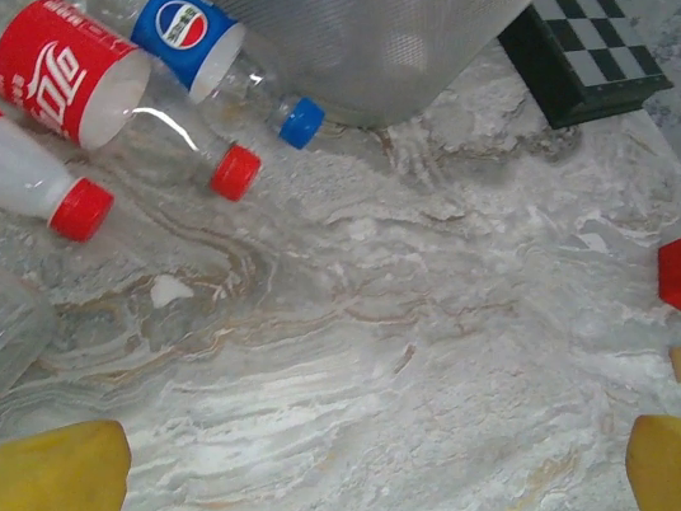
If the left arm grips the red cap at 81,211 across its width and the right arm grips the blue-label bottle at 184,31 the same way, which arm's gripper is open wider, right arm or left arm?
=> right arm
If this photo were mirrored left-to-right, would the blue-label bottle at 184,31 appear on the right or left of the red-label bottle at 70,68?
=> left
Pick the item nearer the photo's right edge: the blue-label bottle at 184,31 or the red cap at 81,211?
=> the blue-label bottle
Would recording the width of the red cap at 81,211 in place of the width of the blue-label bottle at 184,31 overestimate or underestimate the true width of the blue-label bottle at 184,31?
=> underestimate
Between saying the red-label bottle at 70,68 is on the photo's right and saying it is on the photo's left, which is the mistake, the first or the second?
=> the first
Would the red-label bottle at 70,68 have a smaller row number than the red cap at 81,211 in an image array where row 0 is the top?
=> yes
